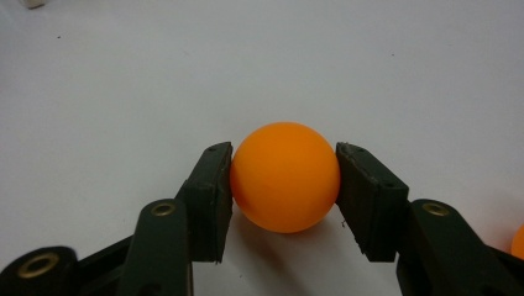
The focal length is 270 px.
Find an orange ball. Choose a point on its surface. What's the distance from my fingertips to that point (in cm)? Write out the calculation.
Where the fingertips would meet: at (282, 163), depth ≈ 11.2 cm
Orange ball: at (284, 164), depth ≈ 7.0 cm
Ahead = object depth - fingertip depth = 7.0 - 11.2 = -4.2 cm
Right of the fingertips ≈ -0.3 cm
Down from the fingertips ≈ -0.2 cm
Distance = √(ahead² + right² + down²) = √((-4.2)² + (-0.3)² + (-0.2)²) = 4.2 cm
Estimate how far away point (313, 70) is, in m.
0.164
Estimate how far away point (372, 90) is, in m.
0.158
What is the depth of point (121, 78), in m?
0.151
